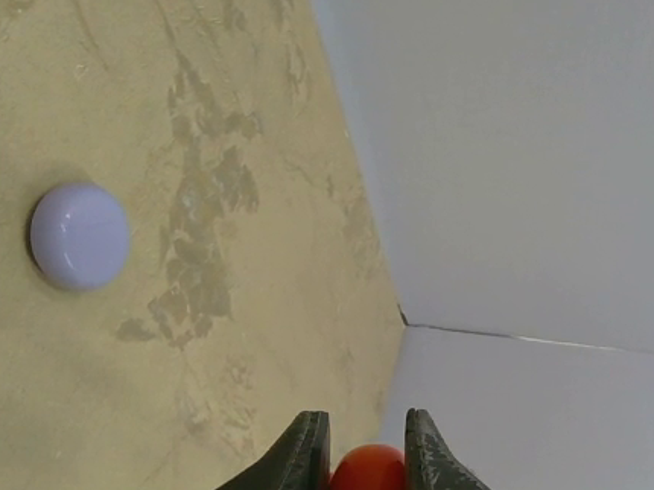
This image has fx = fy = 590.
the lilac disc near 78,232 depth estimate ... 26 centimeters
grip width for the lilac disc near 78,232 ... 4 centimeters
